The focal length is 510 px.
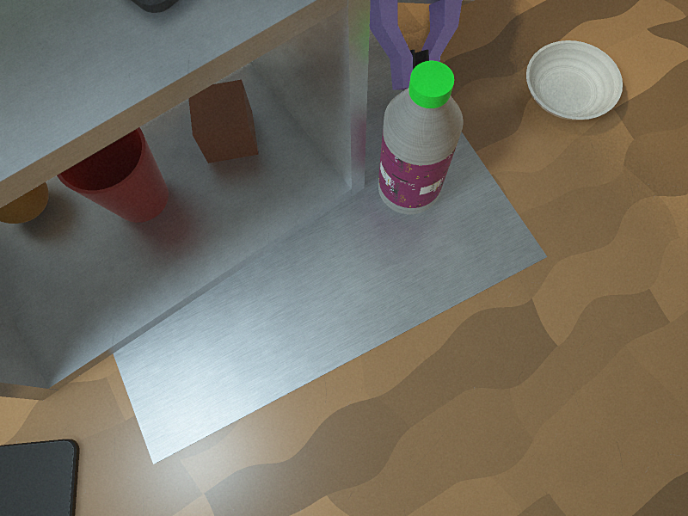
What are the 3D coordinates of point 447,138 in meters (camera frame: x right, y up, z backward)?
(0.078, 0.090, -0.385)

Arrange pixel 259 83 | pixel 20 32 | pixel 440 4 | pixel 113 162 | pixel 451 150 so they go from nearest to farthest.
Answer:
pixel 20 32 → pixel 451 150 → pixel 440 4 → pixel 113 162 → pixel 259 83

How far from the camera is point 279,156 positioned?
503 millimetres

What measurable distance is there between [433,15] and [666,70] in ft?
0.925

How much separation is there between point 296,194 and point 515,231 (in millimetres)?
212

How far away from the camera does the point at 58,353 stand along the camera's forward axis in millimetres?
446

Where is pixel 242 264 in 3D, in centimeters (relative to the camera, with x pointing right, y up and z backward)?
(-9.5, -0.6, -47.5)

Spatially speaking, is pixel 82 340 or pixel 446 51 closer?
pixel 82 340

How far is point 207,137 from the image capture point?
461mm

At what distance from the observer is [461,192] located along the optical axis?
50.3cm

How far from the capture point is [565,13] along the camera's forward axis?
572mm

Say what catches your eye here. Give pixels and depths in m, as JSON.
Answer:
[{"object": "bowl", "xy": [574, 80], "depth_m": 0.538}, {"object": "block", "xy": [223, 122], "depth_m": 0.458}, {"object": "cup", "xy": [113, 168], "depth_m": 0.474}, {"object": "bottle", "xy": [419, 139], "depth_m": 0.381}]

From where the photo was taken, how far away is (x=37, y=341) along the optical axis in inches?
17.70

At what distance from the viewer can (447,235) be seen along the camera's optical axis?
0.489 m

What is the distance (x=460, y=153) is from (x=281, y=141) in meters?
0.180

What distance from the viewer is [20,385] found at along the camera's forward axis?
40.0 cm

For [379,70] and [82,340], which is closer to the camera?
[82,340]

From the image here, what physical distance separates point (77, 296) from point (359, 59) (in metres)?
0.327
